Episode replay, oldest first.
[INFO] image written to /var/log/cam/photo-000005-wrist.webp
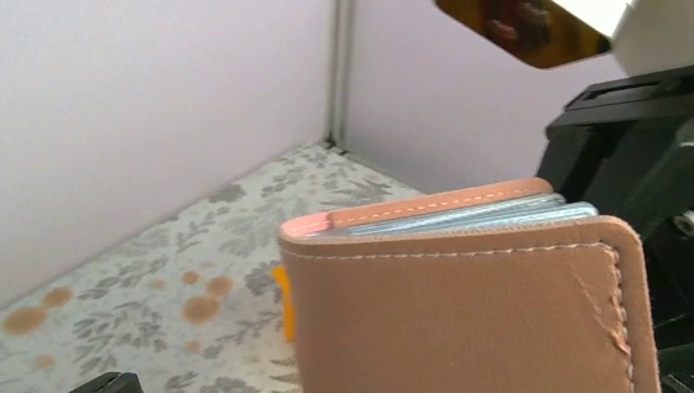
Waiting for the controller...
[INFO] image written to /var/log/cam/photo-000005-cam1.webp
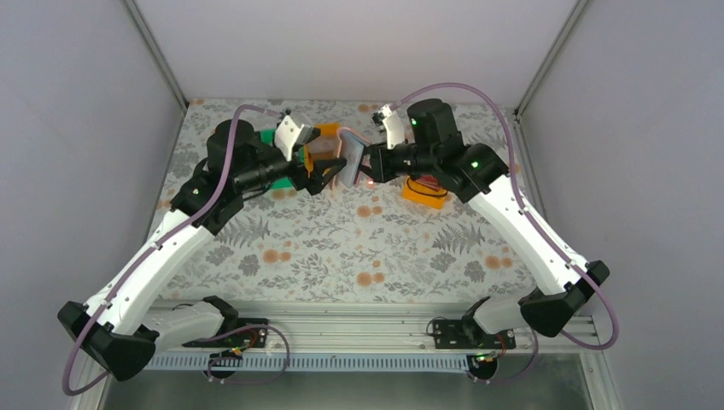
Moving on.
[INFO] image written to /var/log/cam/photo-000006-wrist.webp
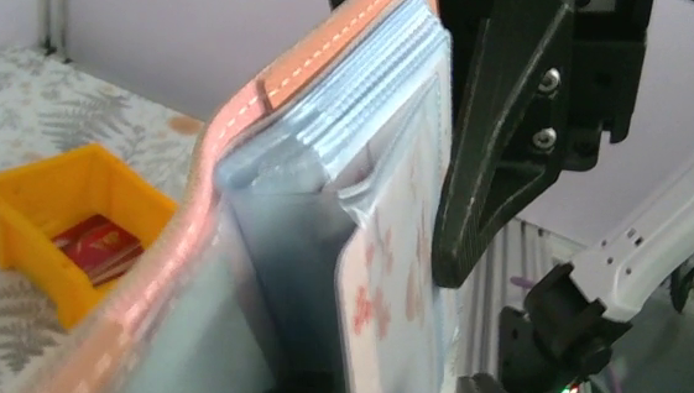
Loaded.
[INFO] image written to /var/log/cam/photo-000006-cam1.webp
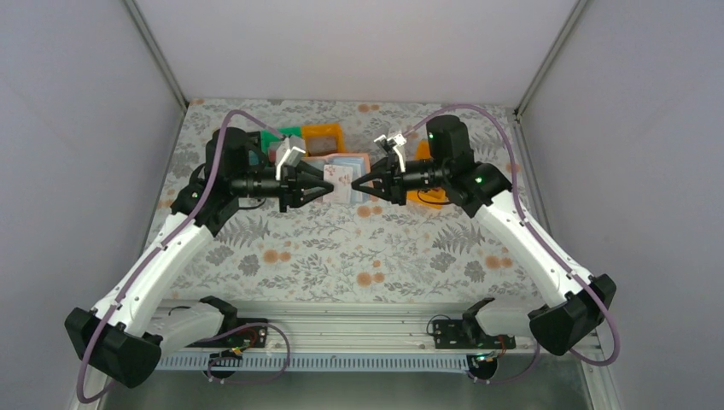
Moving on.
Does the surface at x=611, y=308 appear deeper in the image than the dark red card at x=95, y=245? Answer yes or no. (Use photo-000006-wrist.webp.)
No
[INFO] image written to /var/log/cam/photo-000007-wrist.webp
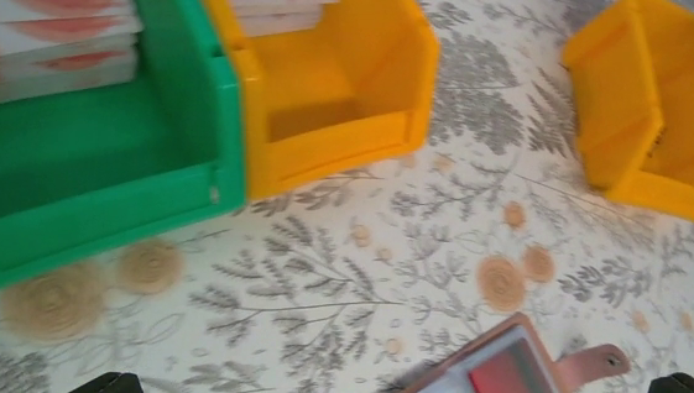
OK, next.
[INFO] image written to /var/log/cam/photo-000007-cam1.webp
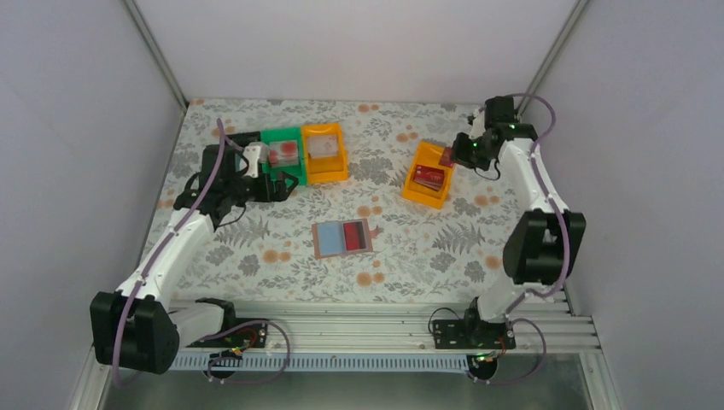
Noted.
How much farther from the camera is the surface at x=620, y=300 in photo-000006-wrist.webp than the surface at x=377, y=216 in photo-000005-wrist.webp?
0.317 m
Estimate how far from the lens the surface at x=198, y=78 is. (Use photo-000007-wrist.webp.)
0.244 m
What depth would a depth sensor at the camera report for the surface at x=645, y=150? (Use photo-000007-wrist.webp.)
0.376 m
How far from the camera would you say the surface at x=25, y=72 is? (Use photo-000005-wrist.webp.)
0.527 m
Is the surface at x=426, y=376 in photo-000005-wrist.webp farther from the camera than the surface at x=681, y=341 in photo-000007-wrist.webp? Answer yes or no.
No
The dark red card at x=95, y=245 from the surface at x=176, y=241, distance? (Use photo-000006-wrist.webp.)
0.514 m
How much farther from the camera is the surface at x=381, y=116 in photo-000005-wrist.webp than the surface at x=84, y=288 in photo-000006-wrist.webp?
0.485 m
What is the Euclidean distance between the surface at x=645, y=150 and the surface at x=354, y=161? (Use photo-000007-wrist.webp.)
0.226 m
